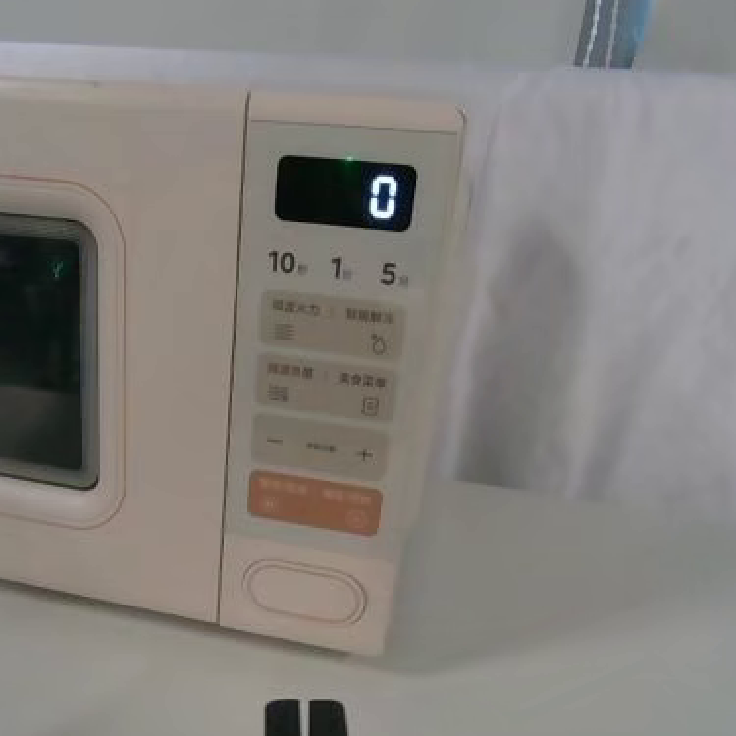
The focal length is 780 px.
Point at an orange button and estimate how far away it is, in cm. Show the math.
Position in the image: (315, 505)
Edge pixels: (249, 491), (379, 513)
Apparent span = √((379 − 249)² + (513 − 491)²) = 132 px
Real span ≈ 5.8 cm
Depth = focal length × real span ÷ apparent span = 780 × 5.8 ÷ 132 = 34.3 cm
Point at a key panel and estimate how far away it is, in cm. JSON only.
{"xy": [322, 401], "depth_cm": 32.1}
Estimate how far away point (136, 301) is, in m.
0.326
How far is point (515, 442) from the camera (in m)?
0.661
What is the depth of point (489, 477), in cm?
67.8
